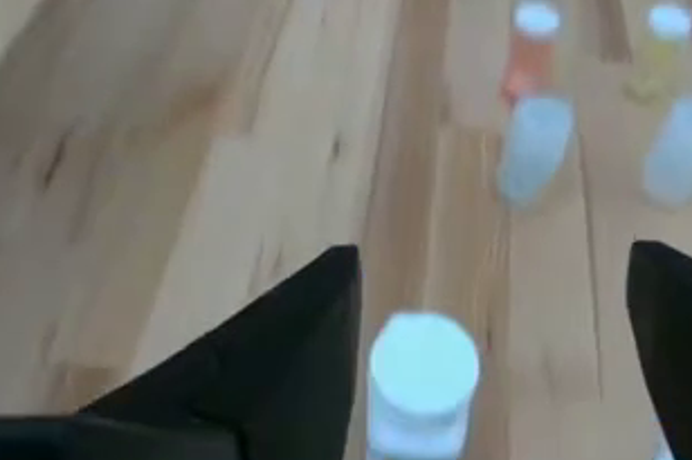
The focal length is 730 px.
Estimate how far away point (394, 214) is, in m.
0.404
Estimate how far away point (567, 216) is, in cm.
41.6
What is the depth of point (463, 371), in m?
0.256
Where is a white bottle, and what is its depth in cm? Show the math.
Pixel: (423, 353)
Edges: (370, 405), (468, 409)
Size in the image = sqrt((468 - 370)**2 + (409 - 405)**2) = 98 px
Actual size ~ 3.5 cm
Depth = focal length * actual size / size in the image = 730 * 3.5 / 98 = 26.1 cm
